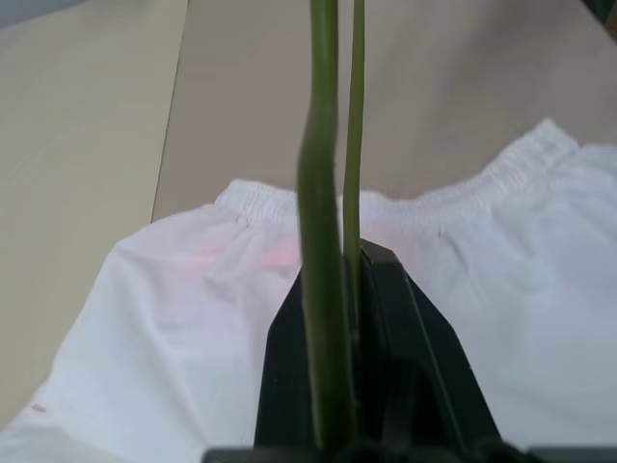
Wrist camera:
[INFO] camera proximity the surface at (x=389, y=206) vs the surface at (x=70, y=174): the surface at (x=389, y=206)
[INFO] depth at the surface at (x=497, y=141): 0.276 m
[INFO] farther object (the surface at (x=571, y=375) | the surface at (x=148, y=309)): the surface at (x=148, y=309)
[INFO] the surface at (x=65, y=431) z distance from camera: 0.238 m
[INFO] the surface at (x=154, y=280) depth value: 0.266 m
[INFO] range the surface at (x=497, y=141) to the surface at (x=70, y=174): 0.385 m
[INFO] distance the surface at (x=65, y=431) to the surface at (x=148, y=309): 0.089 m
